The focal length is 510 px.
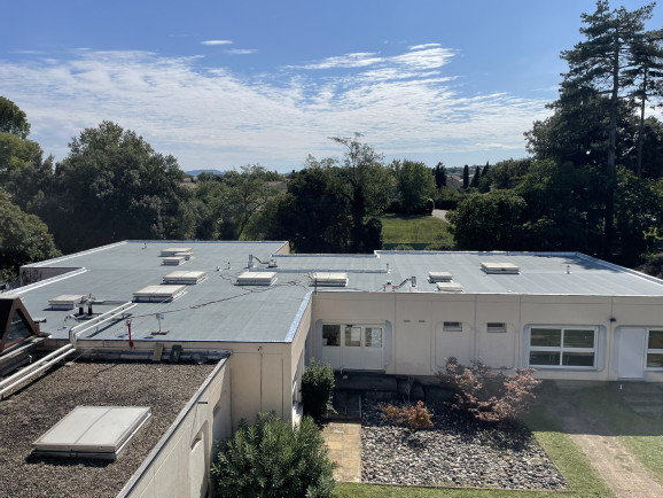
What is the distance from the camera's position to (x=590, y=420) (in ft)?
47.8

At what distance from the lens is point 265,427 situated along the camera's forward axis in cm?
1014

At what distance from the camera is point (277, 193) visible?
50253mm

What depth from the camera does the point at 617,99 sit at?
33.7 metres

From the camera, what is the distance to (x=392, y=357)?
659 inches

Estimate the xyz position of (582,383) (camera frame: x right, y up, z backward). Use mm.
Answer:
(8051, -4331, -16537)

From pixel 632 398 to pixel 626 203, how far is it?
65.3 ft

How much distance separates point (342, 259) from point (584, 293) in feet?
33.8

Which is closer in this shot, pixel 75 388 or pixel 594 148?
pixel 75 388

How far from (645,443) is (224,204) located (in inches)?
1562

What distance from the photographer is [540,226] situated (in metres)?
32.1

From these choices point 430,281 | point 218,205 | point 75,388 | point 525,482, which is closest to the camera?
point 75,388

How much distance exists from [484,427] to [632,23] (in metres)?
30.5

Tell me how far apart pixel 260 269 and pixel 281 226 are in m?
19.5

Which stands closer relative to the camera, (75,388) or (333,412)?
(75,388)

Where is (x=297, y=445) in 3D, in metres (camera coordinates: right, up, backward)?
(-0.65, -3.77, -9.81)

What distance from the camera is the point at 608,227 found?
108 ft

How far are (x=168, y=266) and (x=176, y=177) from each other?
790 inches

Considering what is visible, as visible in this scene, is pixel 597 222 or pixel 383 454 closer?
pixel 383 454

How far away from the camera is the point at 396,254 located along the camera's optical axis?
81.4 feet

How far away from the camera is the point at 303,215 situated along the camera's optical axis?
3994cm

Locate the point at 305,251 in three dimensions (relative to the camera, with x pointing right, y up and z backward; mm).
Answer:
(-2021, -223, -39921)

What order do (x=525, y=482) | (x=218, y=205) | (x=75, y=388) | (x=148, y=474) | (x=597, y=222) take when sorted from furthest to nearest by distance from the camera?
(x=218, y=205), (x=597, y=222), (x=525, y=482), (x=75, y=388), (x=148, y=474)
